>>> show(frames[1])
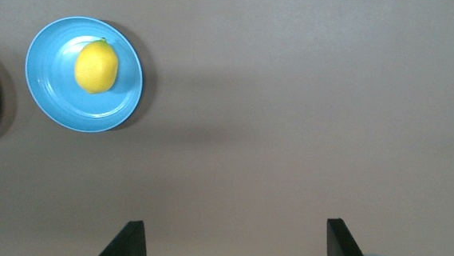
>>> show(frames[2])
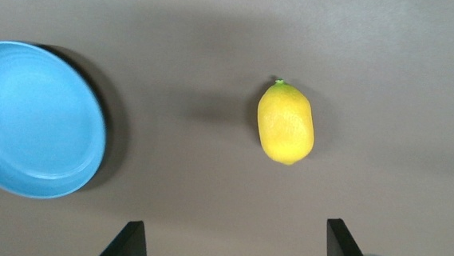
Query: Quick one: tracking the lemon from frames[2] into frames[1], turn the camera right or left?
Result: Left
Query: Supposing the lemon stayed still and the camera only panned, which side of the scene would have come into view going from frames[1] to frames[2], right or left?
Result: Left
